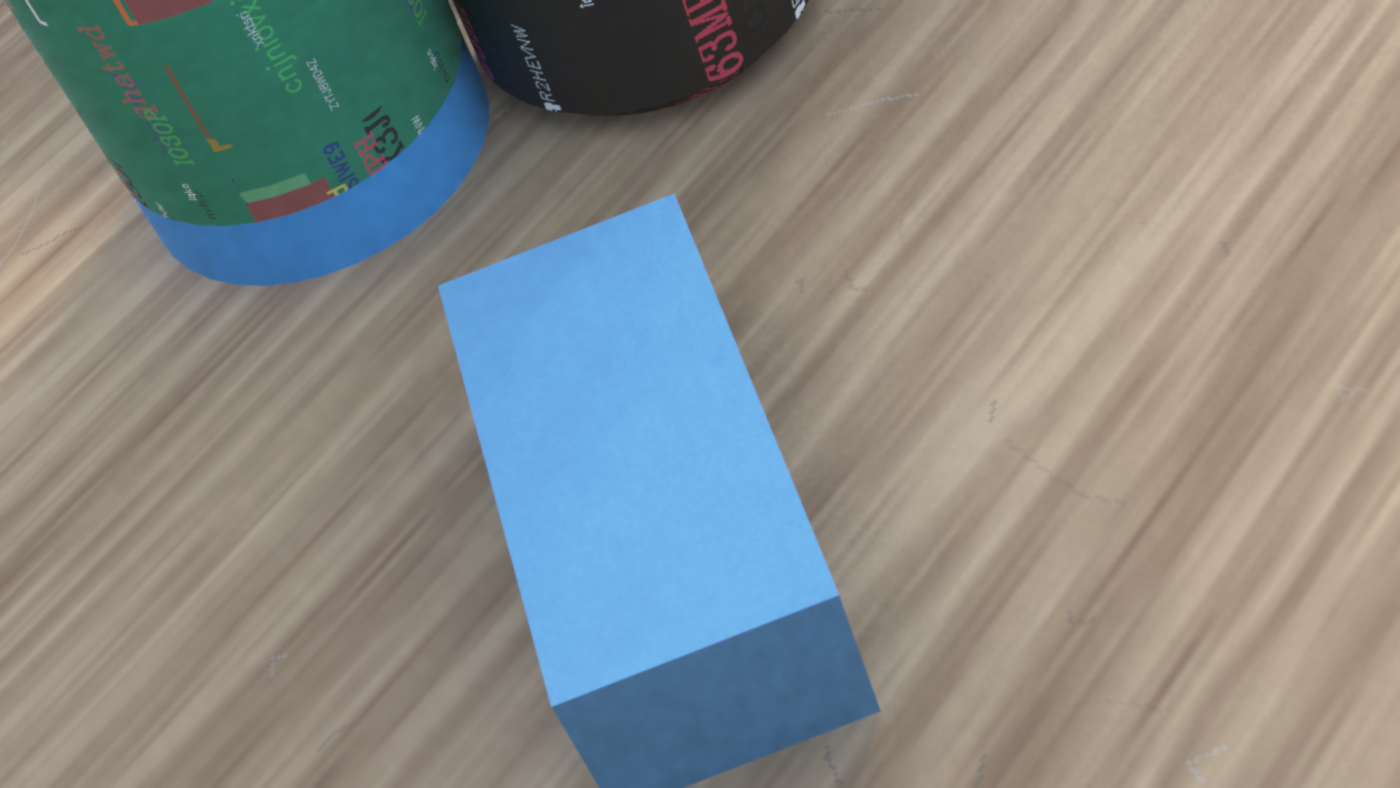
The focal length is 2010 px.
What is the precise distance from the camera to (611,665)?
0.242 meters

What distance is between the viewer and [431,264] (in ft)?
1.107

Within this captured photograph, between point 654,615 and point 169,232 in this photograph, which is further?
point 169,232

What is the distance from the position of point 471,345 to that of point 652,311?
26 mm

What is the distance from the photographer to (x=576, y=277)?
28.7 cm

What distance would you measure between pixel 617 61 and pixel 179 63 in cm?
7.1

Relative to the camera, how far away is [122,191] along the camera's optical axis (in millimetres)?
372

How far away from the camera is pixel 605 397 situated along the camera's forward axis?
27.0 centimetres

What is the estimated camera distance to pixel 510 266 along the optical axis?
0.957ft

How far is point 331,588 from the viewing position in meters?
0.297

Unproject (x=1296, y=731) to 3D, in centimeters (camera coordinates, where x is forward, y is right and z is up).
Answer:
(24.4, 7.2, -4.1)

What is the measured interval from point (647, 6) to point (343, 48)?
49 millimetres

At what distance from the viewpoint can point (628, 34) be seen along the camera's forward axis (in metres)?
0.328

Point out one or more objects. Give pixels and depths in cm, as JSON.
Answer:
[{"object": "block", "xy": [649, 508], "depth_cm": 25.6}]

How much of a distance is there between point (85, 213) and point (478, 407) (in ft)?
0.429

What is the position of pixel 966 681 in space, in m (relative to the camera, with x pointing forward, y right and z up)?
(0.260, 0.034, -0.037)

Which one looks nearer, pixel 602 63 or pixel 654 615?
pixel 654 615

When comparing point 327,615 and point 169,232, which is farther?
point 169,232
